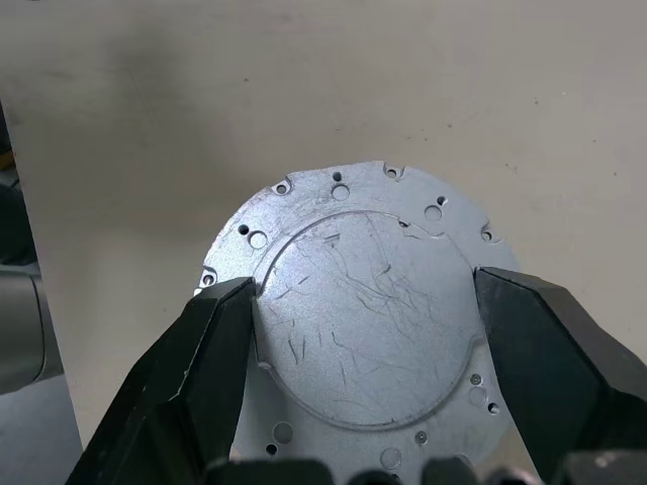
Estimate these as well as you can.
Question: How far does the camera sit from the round grey metal disc at 366,333 in cm?
Answer: It's about 9.5 cm away.

Question: Find the distance between point 141,157 and the camera. Report lengths in cm.
Answer: 13.7 cm or so.

Question: How far from the camera would you say point 183,313 is in cm?
Answer: That's 7.7 cm.

Question: Can you tell how far point 377,346 is from the camera in cm?
Answer: Maybe 9.5 cm.

